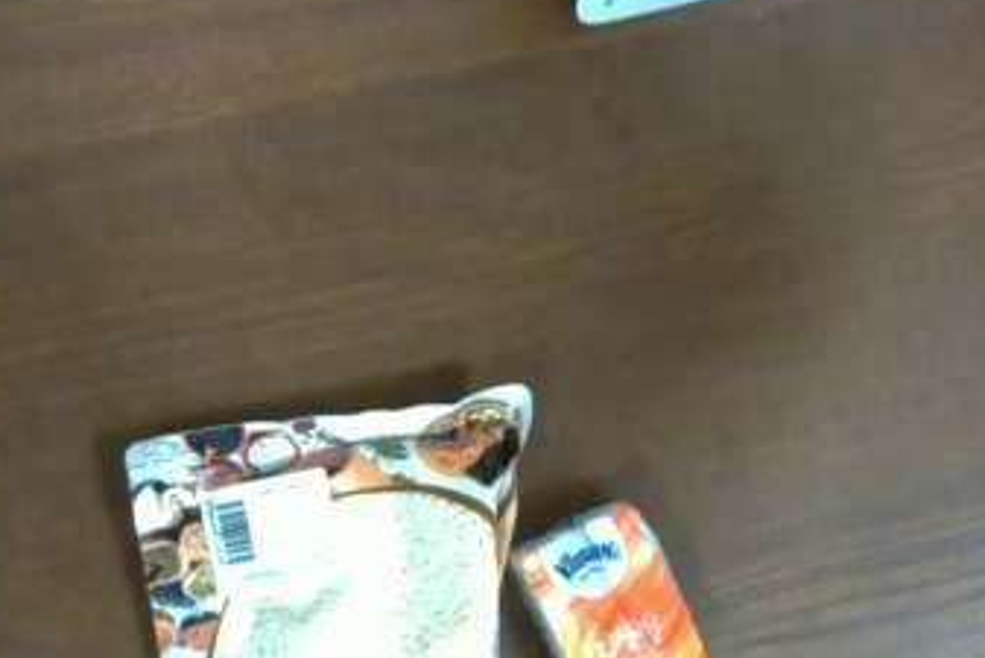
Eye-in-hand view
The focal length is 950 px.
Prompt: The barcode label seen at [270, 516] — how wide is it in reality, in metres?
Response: 0.045 m

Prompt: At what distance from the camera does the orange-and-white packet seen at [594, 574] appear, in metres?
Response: 0.351 m

